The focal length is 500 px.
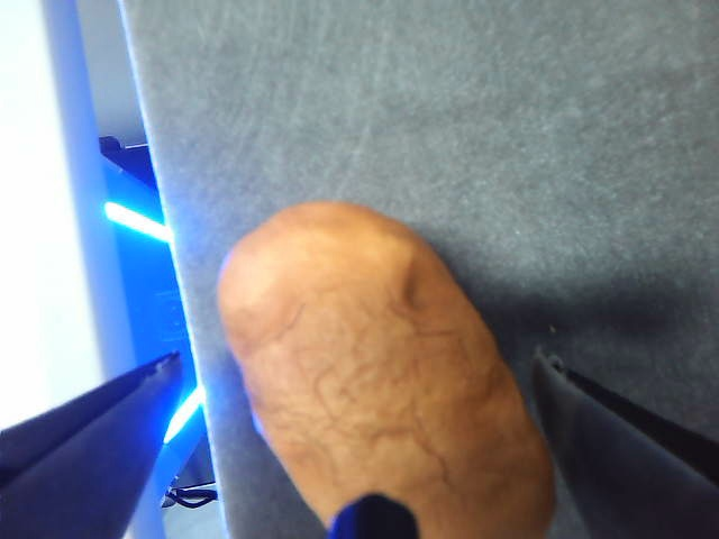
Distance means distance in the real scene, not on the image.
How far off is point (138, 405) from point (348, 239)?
0.179 ft

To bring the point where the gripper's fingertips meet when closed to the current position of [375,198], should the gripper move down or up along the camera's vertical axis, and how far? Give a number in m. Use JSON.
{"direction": "up", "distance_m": 0.047}

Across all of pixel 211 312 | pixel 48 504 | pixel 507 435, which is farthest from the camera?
pixel 211 312

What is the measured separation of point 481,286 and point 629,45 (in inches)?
3.34

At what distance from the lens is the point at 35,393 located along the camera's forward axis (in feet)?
0.498

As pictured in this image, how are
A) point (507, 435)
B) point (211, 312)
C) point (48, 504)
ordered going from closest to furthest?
point (48, 504)
point (507, 435)
point (211, 312)

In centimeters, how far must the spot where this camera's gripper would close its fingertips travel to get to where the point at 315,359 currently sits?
3.7

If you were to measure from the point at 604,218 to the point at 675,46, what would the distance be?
5.6cm

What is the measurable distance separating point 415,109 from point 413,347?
8.2 cm

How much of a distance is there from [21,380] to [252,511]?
7.9 cm

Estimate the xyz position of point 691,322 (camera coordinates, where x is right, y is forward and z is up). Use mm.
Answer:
(97, 153, -17)

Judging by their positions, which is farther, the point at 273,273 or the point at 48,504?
the point at 273,273

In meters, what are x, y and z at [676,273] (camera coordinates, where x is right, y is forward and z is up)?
(0.092, 0.152, -0.002)

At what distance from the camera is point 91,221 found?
0.154 meters

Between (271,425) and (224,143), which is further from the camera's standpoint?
(224,143)

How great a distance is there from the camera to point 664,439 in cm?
9.1

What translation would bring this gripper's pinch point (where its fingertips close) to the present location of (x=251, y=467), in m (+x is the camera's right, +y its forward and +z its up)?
(-0.035, 0.017, -0.033)

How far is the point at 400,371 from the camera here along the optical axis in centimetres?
9.8

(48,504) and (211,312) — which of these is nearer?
(48,504)

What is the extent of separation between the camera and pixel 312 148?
15.1 cm

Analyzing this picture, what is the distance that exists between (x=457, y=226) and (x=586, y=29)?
0.070 meters

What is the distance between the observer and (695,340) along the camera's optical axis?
153 millimetres

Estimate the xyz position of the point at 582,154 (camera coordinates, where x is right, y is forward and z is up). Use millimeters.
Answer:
(64, 152, 34)

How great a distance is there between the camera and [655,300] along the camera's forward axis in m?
0.152

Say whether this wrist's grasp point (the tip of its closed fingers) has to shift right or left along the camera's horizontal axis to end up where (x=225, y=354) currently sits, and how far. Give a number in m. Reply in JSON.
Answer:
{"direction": "left", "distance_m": 0.042}

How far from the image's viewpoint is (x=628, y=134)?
152 mm

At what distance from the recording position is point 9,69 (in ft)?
0.495
